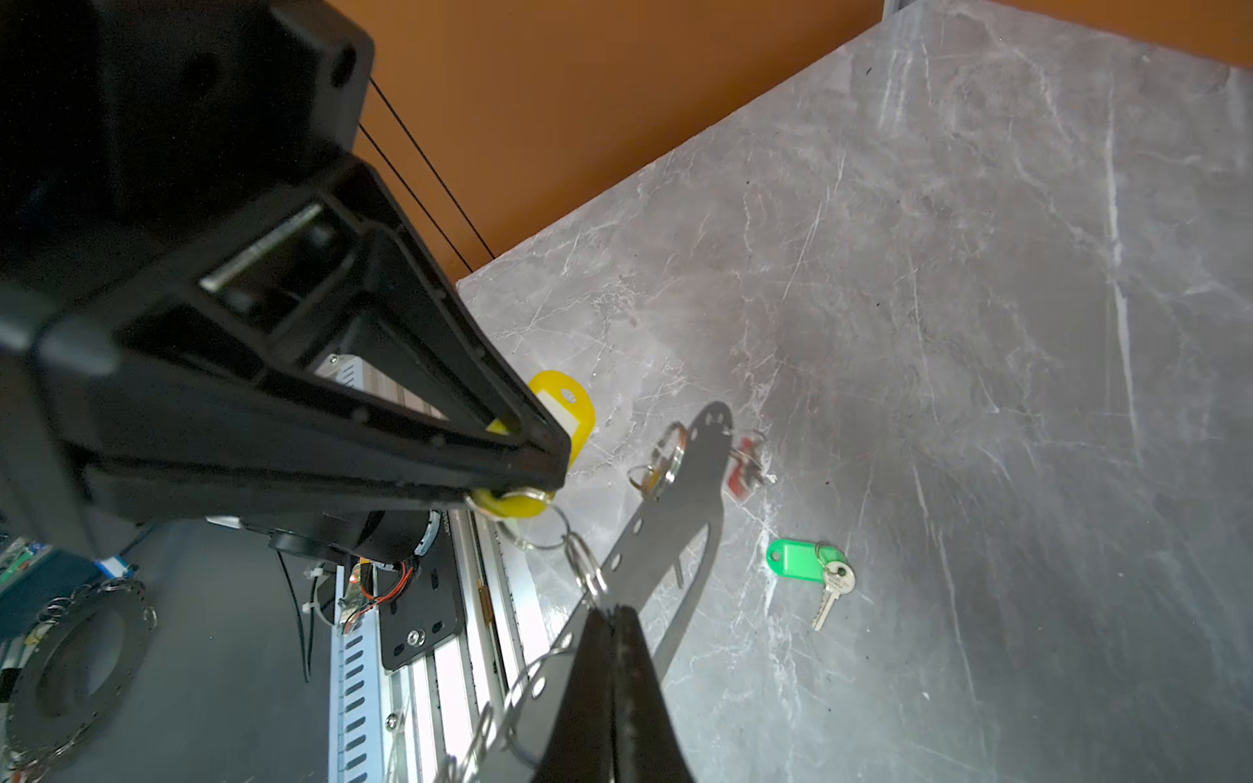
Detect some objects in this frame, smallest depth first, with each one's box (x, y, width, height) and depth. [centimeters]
- silver key: [812, 560, 44, 70], 27.7 cm
- green key tag: [766, 539, 81, 44], 29.3 cm
- red key tag: [727, 430, 48, 72], 33.1 cm

